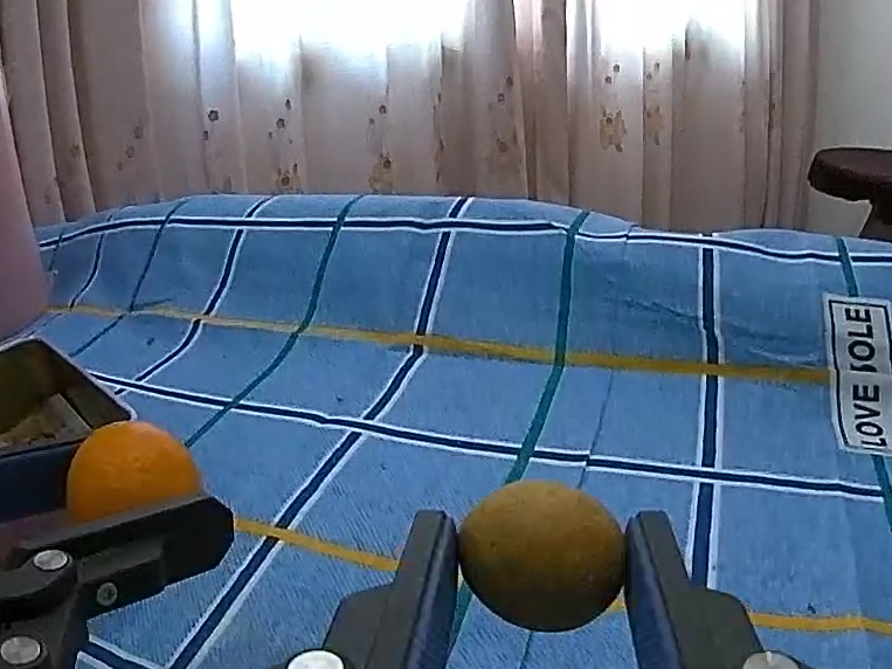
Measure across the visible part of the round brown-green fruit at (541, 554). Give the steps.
True size ≈ 2.5 cm
Endpoints: (541, 481), (541, 630)
Size in the image = 630 − 481 = 149 px
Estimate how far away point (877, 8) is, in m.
2.031
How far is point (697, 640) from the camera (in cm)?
8.3
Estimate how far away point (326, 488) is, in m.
0.278
